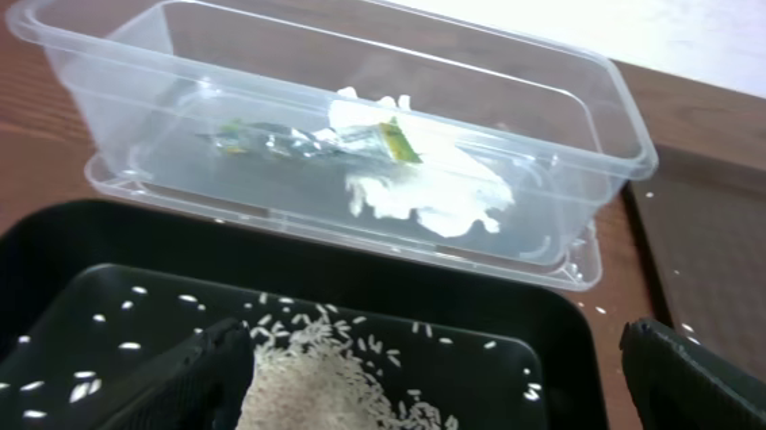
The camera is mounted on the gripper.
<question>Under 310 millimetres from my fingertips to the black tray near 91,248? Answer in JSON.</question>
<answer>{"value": true}</answer>
